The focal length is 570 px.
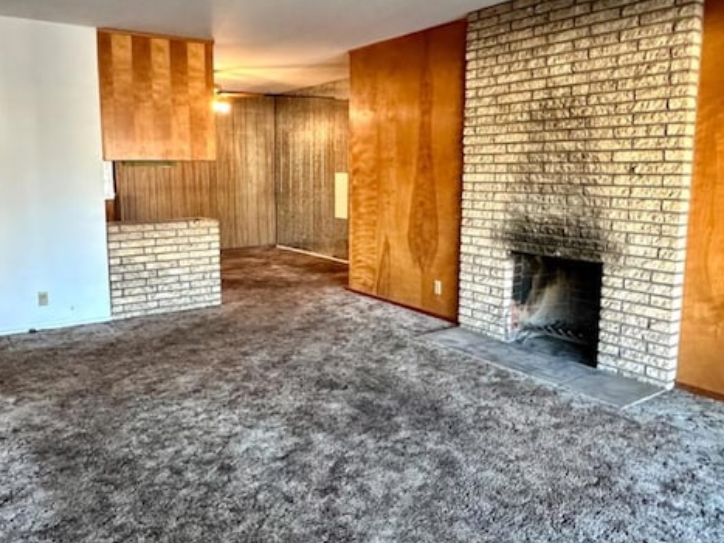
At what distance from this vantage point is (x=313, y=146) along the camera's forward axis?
871 cm

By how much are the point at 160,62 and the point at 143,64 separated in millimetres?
172

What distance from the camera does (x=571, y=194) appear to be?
419cm

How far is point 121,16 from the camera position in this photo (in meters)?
4.51

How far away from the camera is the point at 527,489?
2625 millimetres

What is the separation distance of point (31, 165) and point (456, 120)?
3.77m

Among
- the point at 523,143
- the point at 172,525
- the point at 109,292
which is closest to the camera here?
the point at 172,525

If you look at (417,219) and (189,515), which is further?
(417,219)

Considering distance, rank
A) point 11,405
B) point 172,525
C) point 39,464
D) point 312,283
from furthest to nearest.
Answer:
point 312,283
point 11,405
point 39,464
point 172,525

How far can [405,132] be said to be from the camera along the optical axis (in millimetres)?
5671

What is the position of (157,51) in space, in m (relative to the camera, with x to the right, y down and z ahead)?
(-1.98, -2.13, 5.29)

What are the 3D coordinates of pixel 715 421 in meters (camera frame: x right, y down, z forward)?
(1.97, 0.83, 3.36)

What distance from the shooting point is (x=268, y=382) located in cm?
381

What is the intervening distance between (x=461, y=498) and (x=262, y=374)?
71.7 inches

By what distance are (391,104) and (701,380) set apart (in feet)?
12.0

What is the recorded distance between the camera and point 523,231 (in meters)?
4.56

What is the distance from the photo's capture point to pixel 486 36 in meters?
4.65

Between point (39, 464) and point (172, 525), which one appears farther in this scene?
point (39, 464)

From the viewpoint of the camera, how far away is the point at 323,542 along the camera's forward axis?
7.28 feet

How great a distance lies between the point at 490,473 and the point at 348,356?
5.91ft

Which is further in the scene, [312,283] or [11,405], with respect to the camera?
[312,283]

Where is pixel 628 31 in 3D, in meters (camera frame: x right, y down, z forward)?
(1.73, -1.56, 3.73)

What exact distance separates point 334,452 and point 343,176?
566 centimetres
